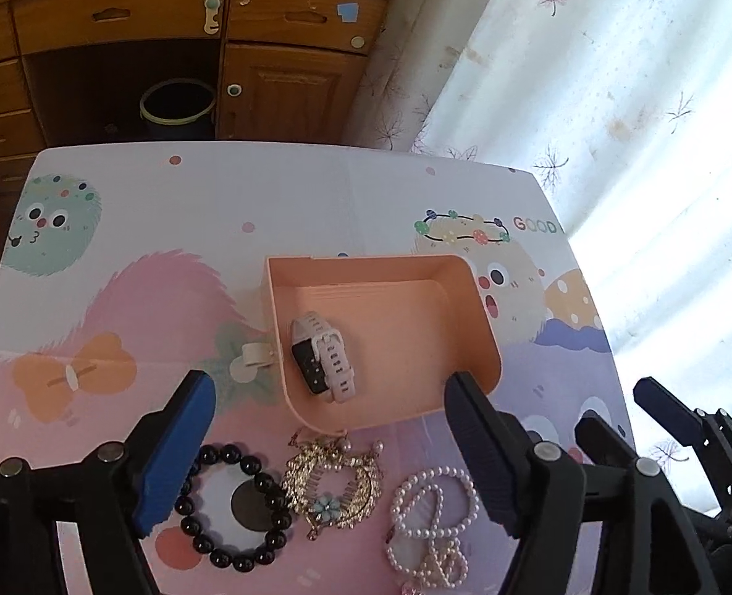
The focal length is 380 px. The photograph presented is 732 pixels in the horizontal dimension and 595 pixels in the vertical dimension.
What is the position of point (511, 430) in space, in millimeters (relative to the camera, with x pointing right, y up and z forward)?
(37, -33, 86)

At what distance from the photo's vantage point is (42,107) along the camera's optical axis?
602mm

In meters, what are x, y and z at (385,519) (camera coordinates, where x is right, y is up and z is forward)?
(0.018, -0.170, 0.255)

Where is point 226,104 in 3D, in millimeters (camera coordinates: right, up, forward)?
(-327, 459, 776)

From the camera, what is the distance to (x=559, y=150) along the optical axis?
1.536 ft

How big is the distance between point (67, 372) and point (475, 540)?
35.5cm

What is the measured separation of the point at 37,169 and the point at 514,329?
0.53 metres

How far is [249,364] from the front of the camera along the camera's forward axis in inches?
9.82

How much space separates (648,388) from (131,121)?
1.41 metres

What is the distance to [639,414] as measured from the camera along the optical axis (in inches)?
14.79

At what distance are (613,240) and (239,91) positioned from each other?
2.665ft

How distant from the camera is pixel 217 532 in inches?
8.41

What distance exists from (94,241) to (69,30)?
647mm

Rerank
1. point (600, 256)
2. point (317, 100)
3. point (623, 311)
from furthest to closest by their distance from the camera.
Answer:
point (317, 100) > point (600, 256) > point (623, 311)

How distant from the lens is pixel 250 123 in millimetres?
847

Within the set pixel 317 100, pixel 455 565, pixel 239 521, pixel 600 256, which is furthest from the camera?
pixel 317 100

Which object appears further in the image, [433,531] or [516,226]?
[516,226]

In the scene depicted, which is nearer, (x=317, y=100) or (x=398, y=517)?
(x=398, y=517)

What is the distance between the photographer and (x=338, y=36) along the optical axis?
0.69 m

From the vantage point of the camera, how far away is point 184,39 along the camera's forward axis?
591 mm

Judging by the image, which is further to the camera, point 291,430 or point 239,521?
point 291,430

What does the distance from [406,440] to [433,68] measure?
59.0cm

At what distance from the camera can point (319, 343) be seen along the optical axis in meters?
0.24
